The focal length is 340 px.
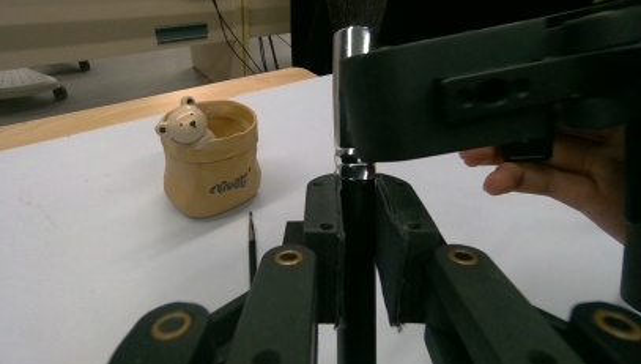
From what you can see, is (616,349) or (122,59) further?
(122,59)

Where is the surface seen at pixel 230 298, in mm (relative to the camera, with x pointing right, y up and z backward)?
(-64, -83, -243)

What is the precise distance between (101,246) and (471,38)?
0.294m

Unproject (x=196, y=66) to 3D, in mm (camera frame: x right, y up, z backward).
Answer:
(-754, 696, -2070)

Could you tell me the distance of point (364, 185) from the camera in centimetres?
9.0

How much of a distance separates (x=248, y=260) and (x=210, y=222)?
0.054 meters

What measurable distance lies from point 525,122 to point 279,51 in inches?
77.51

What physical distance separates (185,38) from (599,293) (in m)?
1.563

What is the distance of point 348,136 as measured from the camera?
0.088m

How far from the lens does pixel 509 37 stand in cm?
6.7

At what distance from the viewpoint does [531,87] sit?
66 mm

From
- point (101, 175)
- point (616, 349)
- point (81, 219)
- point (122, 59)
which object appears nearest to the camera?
point (616, 349)

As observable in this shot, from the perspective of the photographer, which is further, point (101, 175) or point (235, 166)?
point (101, 175)

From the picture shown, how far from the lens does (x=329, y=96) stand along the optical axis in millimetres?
514

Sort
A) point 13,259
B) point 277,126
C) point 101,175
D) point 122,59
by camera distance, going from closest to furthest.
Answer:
1. point 13,259
2. point 101,175
3. point 277,126
4. point 122,59

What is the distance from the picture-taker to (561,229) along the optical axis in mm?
331

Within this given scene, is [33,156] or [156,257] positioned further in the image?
[33,156]

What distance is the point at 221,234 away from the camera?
288 mm

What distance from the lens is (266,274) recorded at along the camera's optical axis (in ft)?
0.206

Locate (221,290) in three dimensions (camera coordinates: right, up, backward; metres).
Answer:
(-0.072, -0.079, -0.247)

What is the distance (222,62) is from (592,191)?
1.789 m

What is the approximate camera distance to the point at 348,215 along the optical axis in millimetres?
90

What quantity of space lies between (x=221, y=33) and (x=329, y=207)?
1.626 meters
